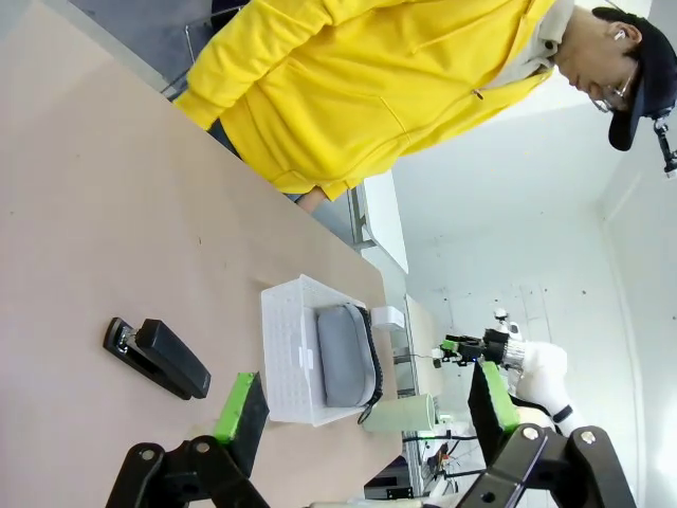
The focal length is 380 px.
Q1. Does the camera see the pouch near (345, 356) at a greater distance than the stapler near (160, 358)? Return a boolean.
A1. True

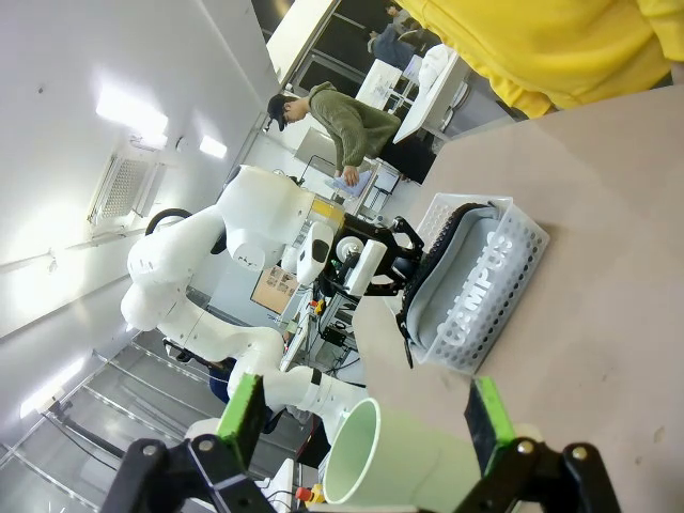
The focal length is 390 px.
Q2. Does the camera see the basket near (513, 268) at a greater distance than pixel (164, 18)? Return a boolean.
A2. False

